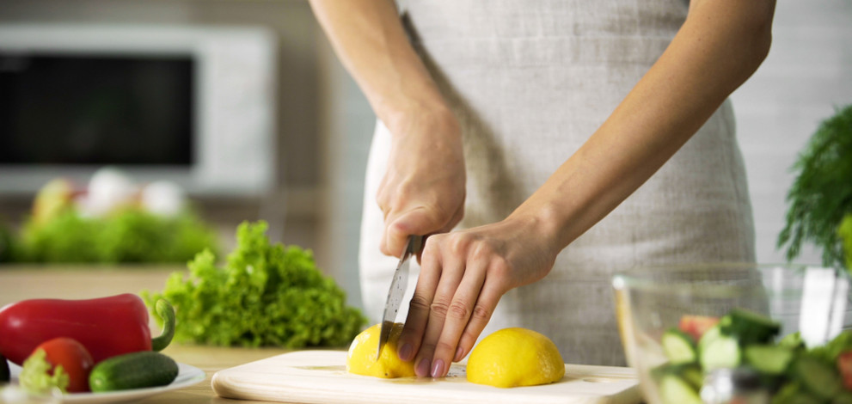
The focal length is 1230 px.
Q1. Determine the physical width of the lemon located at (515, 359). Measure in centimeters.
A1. Around 5.4 centimeters.

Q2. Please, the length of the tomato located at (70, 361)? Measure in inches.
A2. Around 2.1 inches.

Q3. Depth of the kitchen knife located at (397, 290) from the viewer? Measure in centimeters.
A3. Around 126.2 centimeters.

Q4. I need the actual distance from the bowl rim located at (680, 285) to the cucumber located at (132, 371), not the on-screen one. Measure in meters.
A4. Around 0.460 meters.

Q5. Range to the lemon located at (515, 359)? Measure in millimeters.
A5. Around 1142 millimeters.

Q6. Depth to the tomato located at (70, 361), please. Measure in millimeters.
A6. Around 1039 millimeters.

